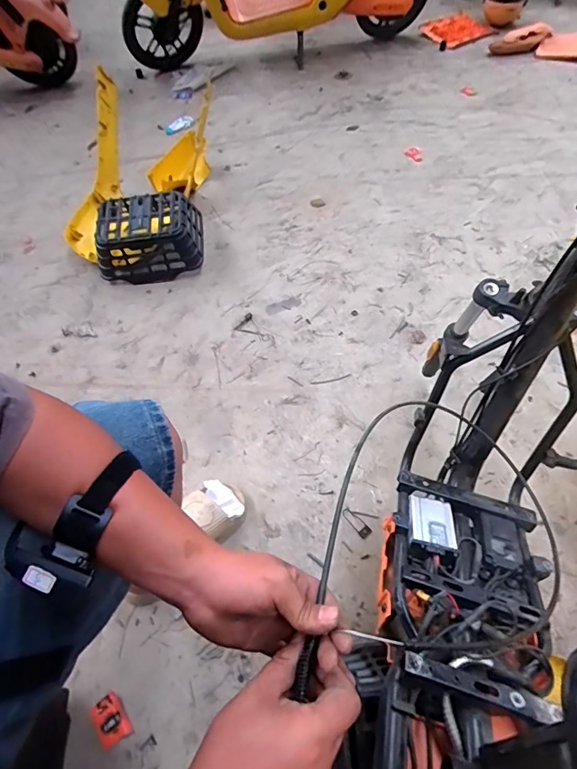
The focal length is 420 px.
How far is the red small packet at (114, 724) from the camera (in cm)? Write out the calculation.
Opposite edges: (100, 699), (119, 742)
Actual span ≈ 7.9 cm
Span in the image = sqrt((119 - 100)^2 + (742 - 699)^2) = 47 px
Distance from the camera = focal length * actual span / span in the image = 420 * 7.9 / 47 = 70.6 cm
